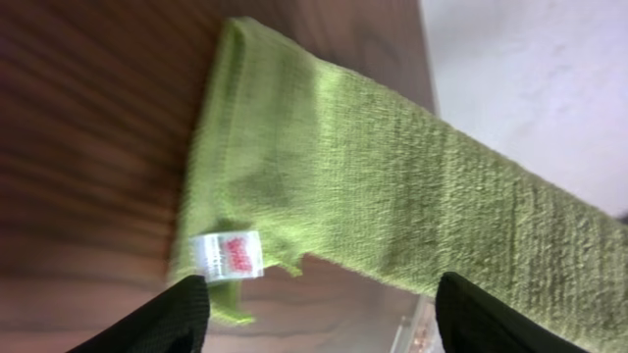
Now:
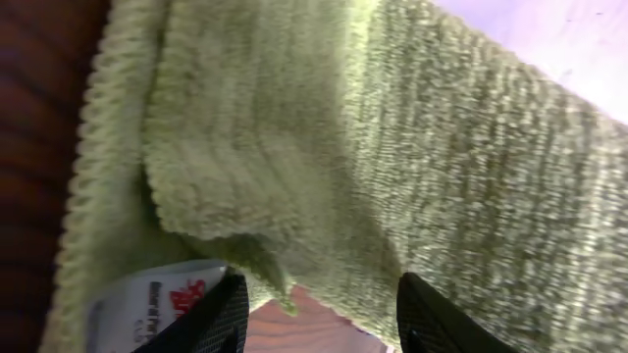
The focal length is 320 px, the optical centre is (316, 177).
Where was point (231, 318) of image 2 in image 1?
on the gripper
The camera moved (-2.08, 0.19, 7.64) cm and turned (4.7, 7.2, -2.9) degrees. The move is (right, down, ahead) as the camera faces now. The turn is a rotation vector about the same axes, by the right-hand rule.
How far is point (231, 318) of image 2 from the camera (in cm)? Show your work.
Match in image 1: it moves with the camera, so can't triangulate
Depth ≈ 8.2 cm
